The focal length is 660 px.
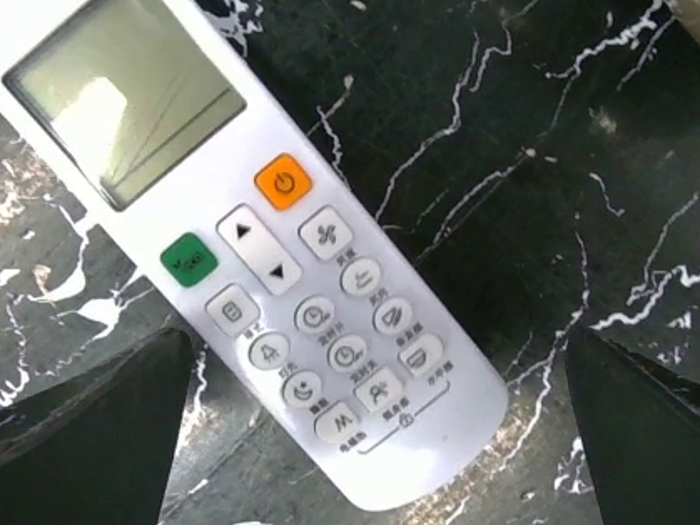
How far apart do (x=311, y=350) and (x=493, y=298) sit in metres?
0.05

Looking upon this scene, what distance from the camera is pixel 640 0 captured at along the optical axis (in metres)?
0.15

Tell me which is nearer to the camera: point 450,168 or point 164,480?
point 164,480

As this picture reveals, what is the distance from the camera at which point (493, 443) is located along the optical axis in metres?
0.17

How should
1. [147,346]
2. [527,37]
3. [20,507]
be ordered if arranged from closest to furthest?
1. [20,507]
2. [147,346]
3. [527,37]

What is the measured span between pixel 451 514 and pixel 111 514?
0.330ft

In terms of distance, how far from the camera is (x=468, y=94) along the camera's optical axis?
0.514ft

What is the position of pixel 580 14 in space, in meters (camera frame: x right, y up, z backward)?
(0.055, 0.059, -0.153)

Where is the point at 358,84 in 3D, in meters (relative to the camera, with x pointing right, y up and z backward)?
(0.002, 0.042, -0.156)

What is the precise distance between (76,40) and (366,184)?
70mm

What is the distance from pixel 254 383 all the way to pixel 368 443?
30 millimetres

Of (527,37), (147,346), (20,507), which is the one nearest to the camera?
(20,507)

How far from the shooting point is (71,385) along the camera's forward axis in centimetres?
11.0

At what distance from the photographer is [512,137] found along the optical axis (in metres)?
0.16

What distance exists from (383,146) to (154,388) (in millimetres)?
76

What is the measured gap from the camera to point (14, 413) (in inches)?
3.83

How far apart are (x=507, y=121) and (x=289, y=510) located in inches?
4.60

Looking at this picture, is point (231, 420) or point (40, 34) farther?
point (231, 420)

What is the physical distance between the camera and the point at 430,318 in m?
0.15

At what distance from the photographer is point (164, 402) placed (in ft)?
0.44

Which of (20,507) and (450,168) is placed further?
(450,168)

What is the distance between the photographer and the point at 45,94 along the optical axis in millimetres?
138

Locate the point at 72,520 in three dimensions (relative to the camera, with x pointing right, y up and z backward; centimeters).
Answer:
(-4.0, -3.7, -9.5)
